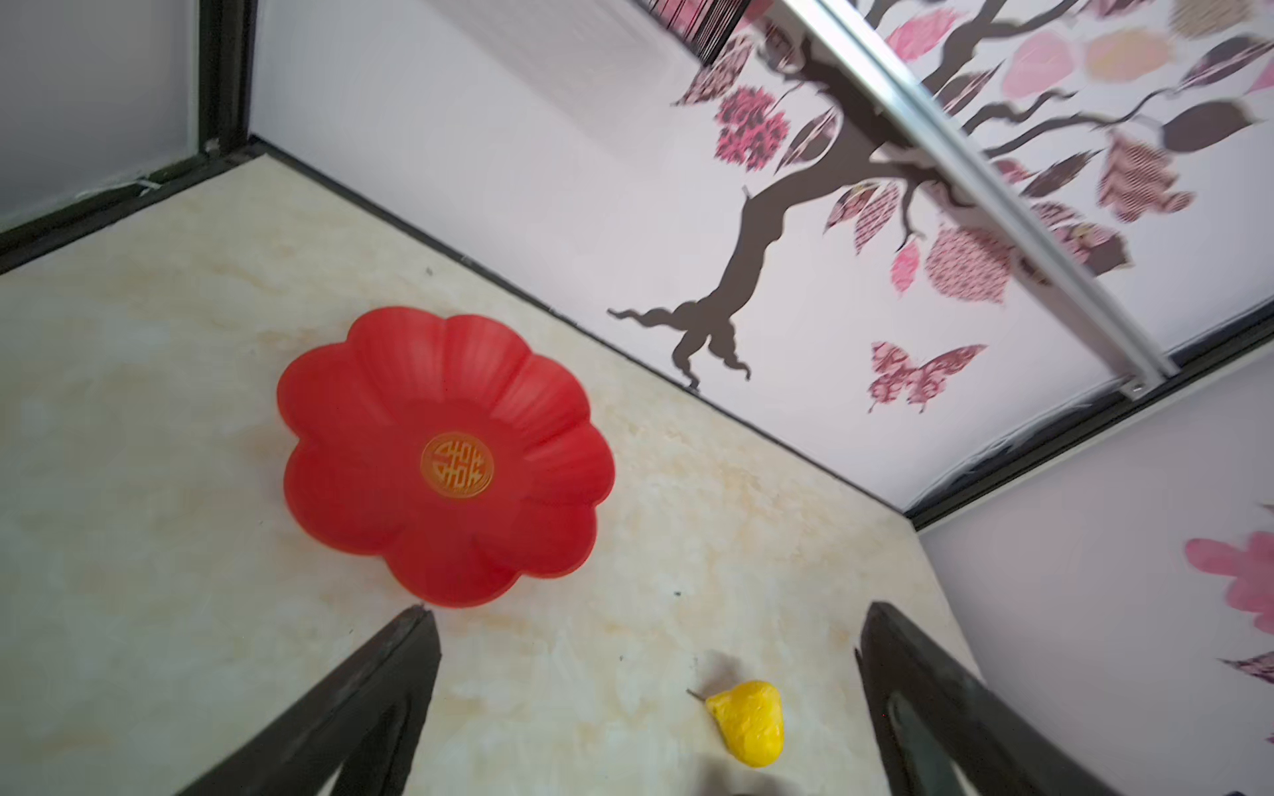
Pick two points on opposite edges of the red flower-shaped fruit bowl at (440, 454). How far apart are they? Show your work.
Physical span ~ 24.4 cm
Opposite edges: (291, 365), (595, 536)
Span in pixels = sqrt((595 - 291)**2 + (536 - 365)**2) = 349 px
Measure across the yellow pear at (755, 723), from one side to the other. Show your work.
Physical span ~ 5.2 cm
Opposite edges: (723, 739), (782, 710)
Span in pixels = sqrt((782 - 723)**2 + (739 - 710)**2) = 66 px
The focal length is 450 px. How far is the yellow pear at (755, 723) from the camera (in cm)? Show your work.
Depth = focal length * physical span / span in pixels = 450 * 5.2 / 66 = 35.5 cm
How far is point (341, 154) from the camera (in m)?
0.51
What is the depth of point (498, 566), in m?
0.32
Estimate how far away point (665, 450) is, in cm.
55.6
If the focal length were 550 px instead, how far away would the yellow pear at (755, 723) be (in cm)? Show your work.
Depth = focal length * physical span / span in pixels = 550 * 5.2 / 66 = 43.3 cm
